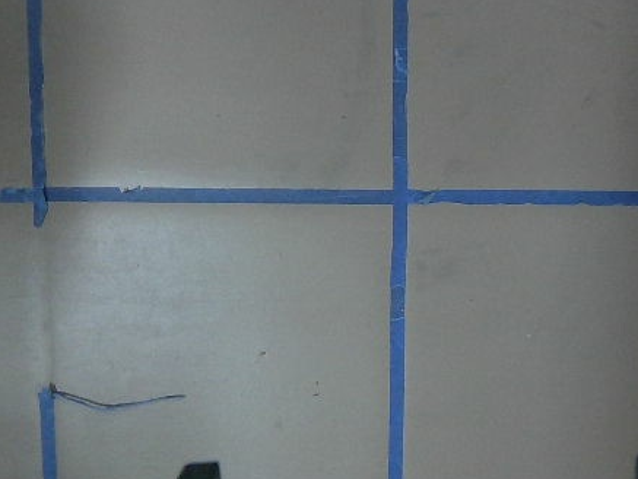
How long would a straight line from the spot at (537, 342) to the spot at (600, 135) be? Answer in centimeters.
about 15cm

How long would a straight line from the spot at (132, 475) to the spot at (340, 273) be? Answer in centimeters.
about 21cm

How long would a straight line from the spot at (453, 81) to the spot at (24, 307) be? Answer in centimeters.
about 34cm

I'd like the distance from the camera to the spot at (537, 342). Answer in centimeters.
about 46cm

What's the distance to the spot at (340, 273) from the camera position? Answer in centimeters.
about 47cm

